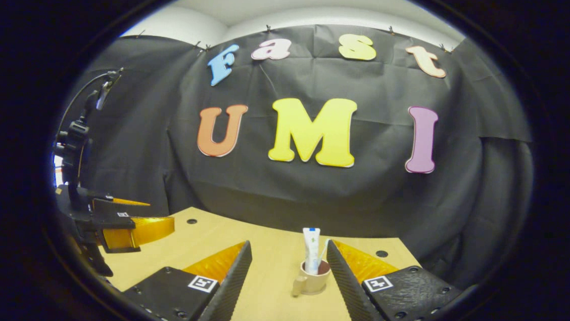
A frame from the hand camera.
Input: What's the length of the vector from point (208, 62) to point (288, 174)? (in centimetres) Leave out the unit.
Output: 95.2
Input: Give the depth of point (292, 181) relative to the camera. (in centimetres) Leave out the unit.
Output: 61.3
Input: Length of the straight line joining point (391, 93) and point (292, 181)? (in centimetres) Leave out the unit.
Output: 60.1
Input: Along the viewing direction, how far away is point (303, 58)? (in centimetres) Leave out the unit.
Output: 64.8
